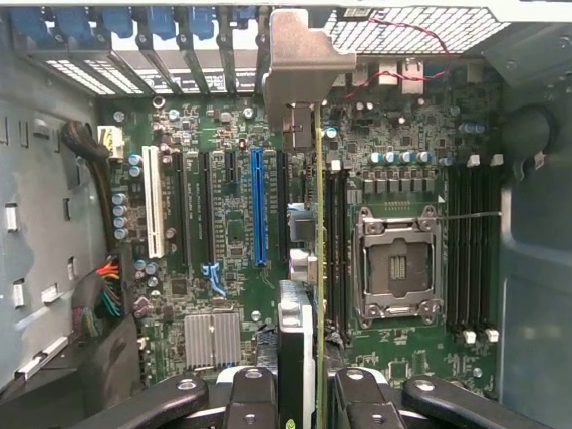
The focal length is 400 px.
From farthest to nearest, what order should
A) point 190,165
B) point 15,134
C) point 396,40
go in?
point 190,165 > point 396,40 > point 15,134

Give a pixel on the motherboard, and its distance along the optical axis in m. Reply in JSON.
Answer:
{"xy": [229, 228], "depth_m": 0.320}

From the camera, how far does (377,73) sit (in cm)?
29.3

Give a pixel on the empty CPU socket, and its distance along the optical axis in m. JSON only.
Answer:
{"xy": [397, 269], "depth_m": 0.334}

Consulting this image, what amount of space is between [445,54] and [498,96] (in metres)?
0.08

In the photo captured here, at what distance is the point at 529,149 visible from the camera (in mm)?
304

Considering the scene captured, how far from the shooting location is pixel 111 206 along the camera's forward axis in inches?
12.05

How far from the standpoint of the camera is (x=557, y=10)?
0.638 feet

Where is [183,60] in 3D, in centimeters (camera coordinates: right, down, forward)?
(-5.9, -8.8, 22.7)

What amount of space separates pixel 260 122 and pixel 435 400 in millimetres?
258

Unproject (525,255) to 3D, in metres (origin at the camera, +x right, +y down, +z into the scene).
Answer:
(0.191, 0.033, 0.315)

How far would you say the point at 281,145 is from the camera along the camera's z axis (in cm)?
31.8

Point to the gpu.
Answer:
[299, 339]

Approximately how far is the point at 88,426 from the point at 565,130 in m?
0.32

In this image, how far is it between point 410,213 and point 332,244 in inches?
2.81

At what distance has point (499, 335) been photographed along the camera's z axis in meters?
0.34

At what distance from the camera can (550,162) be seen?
0.29 metres

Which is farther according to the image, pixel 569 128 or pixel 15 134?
pixel 569 128

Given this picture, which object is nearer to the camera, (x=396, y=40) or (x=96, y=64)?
(x=96, y=64)

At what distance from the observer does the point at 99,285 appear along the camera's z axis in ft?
0.86
